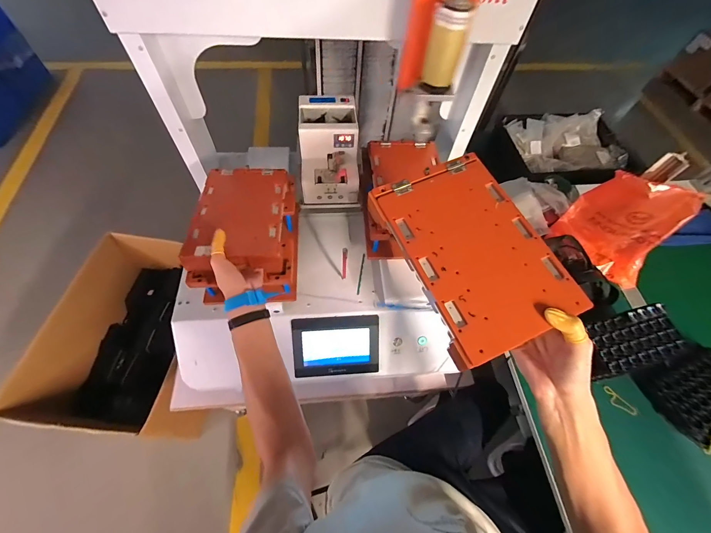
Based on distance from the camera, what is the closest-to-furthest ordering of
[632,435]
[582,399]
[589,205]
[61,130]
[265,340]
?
[582,399] → [265,340] → [632,435] → [589,205] → [61,130]

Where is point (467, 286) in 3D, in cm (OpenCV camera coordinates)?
(13.1, 2.3, 35.8)

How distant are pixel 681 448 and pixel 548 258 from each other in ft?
1.79

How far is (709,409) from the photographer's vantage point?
0.57 m

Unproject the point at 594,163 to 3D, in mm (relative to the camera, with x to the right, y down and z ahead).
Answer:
(886, -381, 1144)

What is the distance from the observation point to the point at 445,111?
2.512 feet

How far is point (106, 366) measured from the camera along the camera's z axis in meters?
1.09

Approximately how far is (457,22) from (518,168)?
0.86 metres

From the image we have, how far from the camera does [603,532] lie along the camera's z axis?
1.191ft

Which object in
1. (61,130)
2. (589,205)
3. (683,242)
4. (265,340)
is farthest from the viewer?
(61,130)

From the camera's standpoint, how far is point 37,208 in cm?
160.3

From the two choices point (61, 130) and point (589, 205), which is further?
point (61, 130)

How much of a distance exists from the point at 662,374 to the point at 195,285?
3.033ft

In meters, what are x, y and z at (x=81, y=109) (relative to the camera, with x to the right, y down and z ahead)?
(-1.524, -0.870, 1.711)

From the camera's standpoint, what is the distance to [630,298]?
2.389 feet

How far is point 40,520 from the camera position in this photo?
950 millimetres

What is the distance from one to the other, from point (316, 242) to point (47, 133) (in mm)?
1896

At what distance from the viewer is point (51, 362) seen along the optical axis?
97.4 centimetres

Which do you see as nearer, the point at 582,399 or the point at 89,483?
the point at 582,399

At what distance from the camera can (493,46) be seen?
0.58 meters

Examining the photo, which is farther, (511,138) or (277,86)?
(277,86)

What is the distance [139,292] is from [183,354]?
0.72m

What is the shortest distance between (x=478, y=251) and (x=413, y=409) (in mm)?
1022
